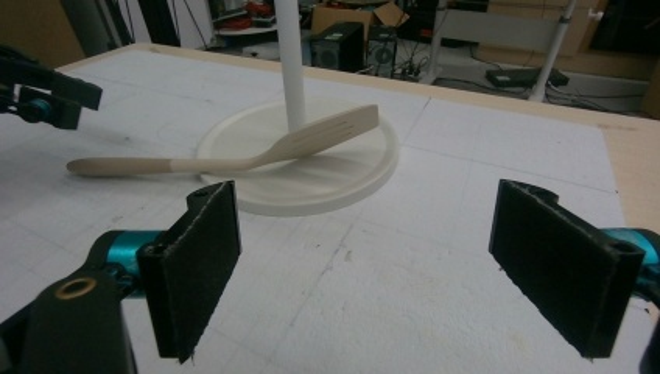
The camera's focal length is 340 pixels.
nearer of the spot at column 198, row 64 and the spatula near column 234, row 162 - the spatula near column 234, row 162
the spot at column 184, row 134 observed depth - 39cm
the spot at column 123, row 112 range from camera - 45cm
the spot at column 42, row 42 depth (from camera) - 162cm
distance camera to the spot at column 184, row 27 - 233cm
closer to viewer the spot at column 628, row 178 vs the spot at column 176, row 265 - the spot at column 176, row 265
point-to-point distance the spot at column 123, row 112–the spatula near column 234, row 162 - 24cm
